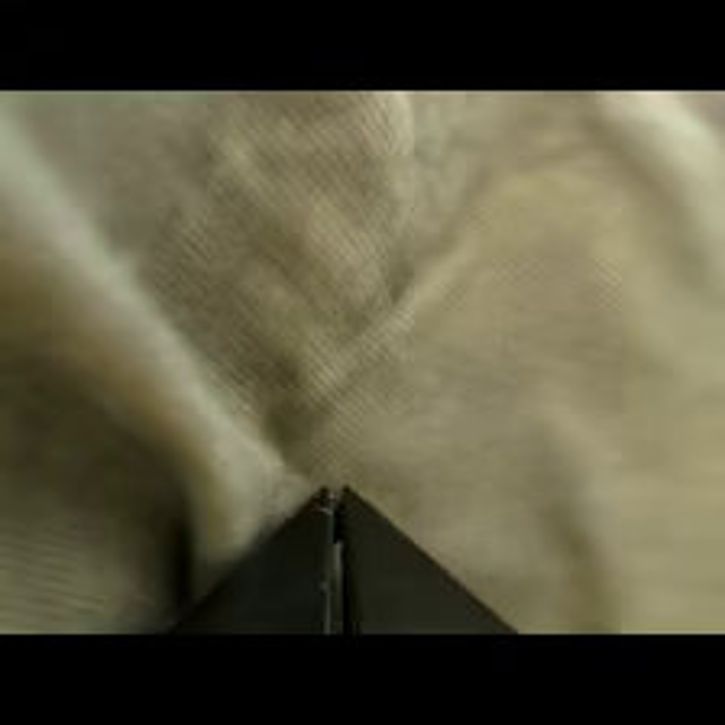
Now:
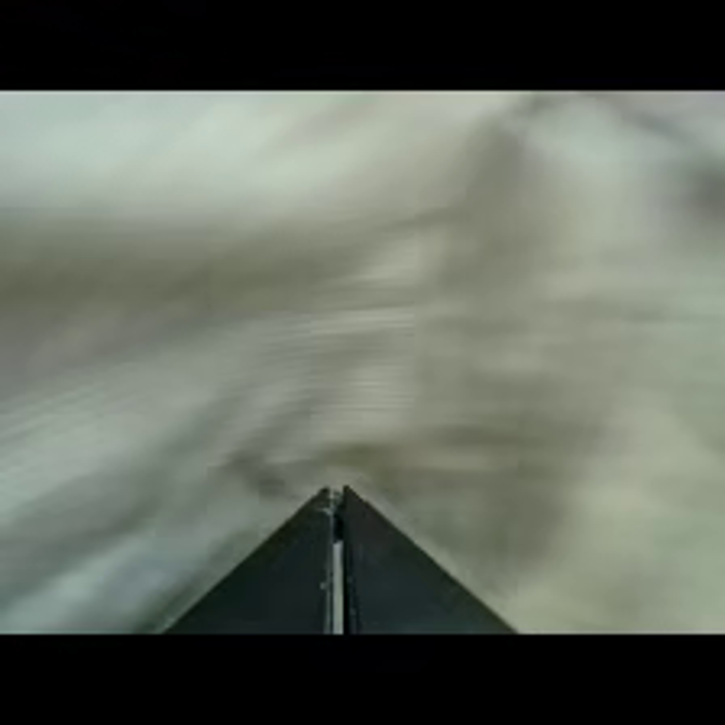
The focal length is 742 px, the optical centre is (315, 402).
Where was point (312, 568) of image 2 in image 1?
on the gripper
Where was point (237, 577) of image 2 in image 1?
on the gripper
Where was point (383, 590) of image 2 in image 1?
on the gripper
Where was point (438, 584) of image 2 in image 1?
on the gripper
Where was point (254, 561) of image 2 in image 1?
on the gripper
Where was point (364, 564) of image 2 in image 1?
on the gripper
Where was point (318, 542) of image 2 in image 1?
on the gripper
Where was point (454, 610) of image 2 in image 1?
on the gripper
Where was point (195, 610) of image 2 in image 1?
on the gripper
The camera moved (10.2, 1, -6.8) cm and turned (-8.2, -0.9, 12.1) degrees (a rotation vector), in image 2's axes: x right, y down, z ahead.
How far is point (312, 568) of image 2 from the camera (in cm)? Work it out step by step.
In image 1: it moves with the camera, so can't triangulate
Depth: about 12.4 cm
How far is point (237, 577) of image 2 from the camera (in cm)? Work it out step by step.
In image 1: it moves with the camera, so can't triangulate
Depth: about 11.7 cm
